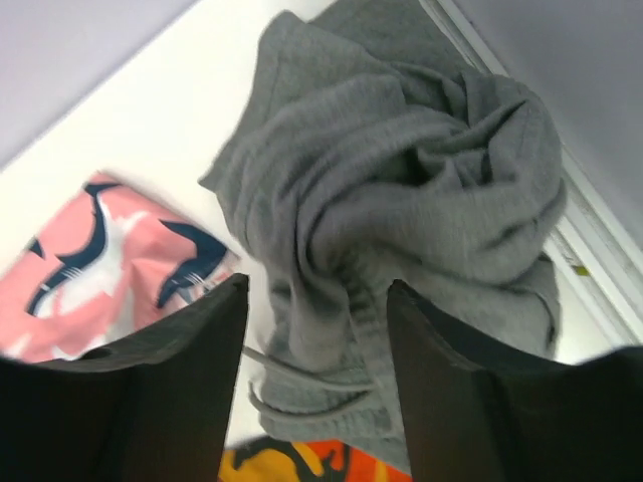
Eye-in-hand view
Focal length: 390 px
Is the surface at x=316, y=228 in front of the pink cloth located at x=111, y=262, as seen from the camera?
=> Yes
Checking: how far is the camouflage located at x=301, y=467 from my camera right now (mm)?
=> 307mm from the camera.
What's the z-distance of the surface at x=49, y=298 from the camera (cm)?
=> Depth: 32.8cm.
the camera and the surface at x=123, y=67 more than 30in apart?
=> No
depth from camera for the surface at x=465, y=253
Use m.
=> 0.189m, roughly.
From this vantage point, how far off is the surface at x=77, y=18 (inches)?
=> 12.1in from the camera.
